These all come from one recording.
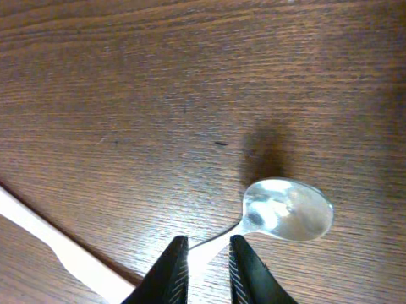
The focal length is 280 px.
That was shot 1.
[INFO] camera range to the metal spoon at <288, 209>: 9.7 centimeters.
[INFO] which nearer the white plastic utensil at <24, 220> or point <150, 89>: Point <150, 89>.
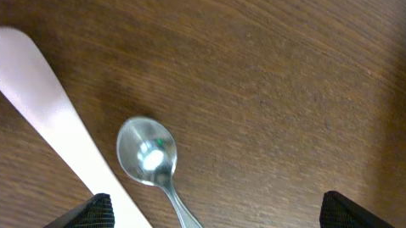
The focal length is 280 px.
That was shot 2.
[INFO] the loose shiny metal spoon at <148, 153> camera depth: 13.6 centimeters.
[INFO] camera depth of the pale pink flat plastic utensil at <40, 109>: 12.8 centimeters.
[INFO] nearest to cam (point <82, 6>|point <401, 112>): Point <82, 6>.
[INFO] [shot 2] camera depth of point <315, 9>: 17.7 centimeters.
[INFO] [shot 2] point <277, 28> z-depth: 16.8 centimeters.
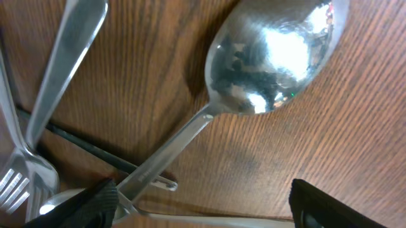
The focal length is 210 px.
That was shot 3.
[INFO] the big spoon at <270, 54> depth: 8.0 centimeters.
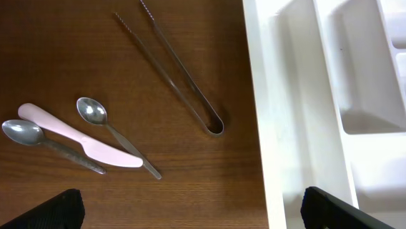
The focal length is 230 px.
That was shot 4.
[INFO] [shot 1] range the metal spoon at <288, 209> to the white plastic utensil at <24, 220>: 16.1 centimeters.
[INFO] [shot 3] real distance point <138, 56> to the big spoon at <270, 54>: 6.4 centimeters.
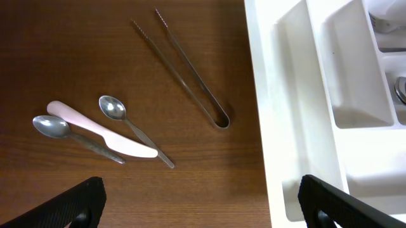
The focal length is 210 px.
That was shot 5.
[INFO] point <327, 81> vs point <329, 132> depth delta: 6.0 centimeters.
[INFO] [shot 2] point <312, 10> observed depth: 17.6 centimeters.
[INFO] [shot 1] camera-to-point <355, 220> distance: 9.4 centimeters.
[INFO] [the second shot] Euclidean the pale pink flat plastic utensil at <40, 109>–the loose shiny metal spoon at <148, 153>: 5.2 centimeters.
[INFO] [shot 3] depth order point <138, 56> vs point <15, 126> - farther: Point <15, 126>.
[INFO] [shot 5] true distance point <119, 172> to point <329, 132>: 28.1 centimeters.
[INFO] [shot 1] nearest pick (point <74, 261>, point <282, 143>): Point <282, 143>.
